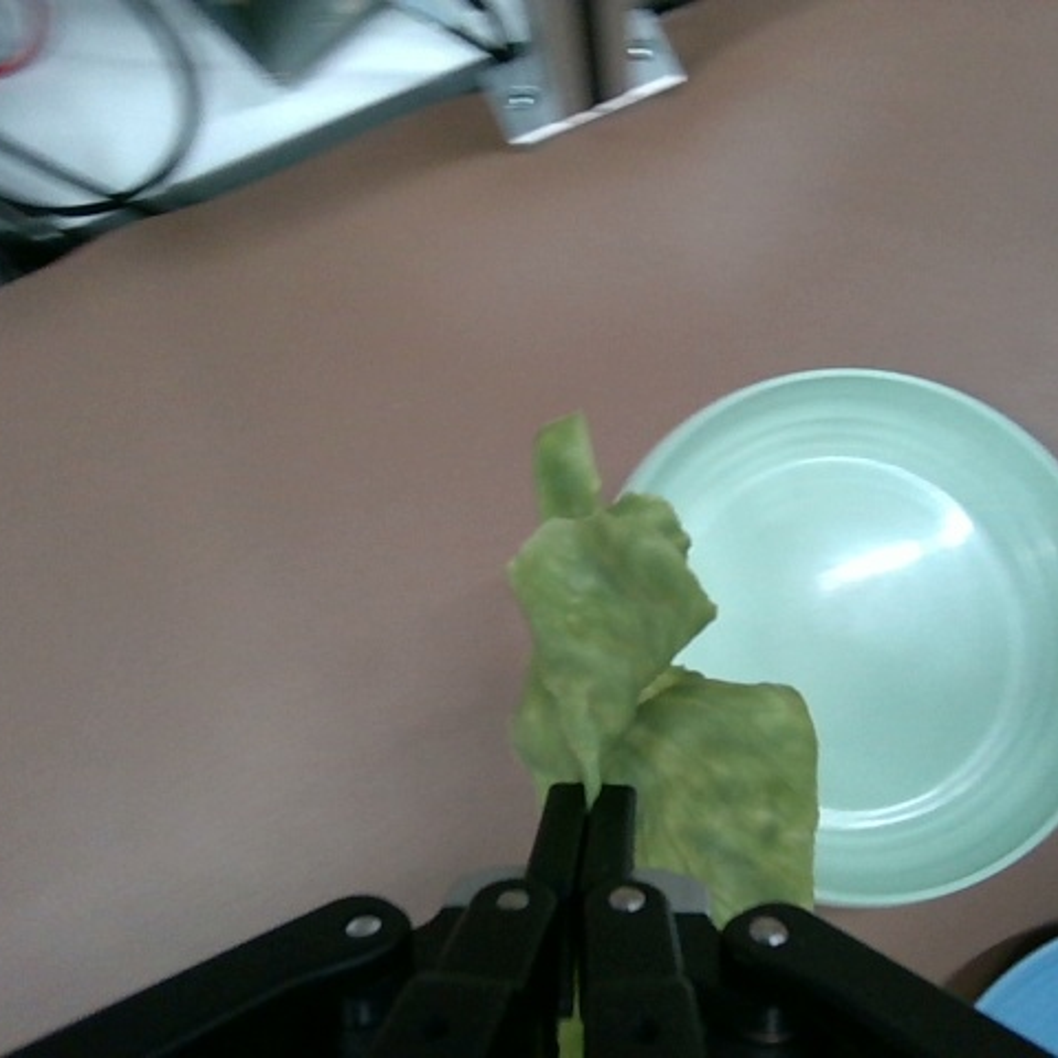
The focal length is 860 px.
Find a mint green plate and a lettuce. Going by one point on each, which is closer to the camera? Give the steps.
Mint green plate: pixel (904, 563), depth ~ 33.3 cm
Lettuce: pixel (717, 754), depth ~ 15.5 cm
Comparison: 15.5 < 33.3
Closer: lettuce
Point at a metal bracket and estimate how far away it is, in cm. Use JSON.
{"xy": [600, 56], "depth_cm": 34.9}
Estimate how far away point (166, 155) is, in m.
0.384
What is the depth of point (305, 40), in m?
0.390
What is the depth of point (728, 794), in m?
0.153
